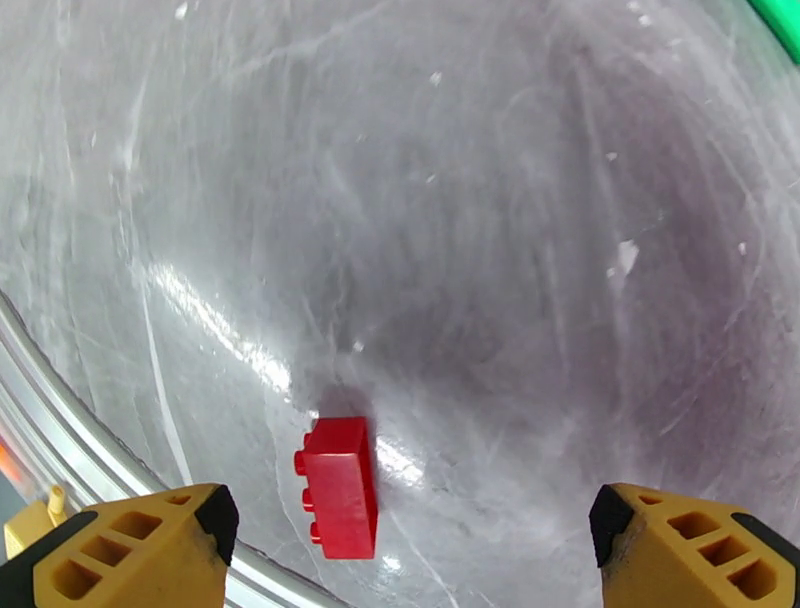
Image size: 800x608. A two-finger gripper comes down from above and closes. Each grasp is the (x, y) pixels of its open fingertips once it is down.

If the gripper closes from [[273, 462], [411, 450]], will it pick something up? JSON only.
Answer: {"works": true}

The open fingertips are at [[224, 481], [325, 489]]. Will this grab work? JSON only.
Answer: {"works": false, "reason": "finger_hits_object"}

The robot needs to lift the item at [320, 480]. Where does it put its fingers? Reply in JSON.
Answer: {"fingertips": [[288, 477], [399, 475]]}

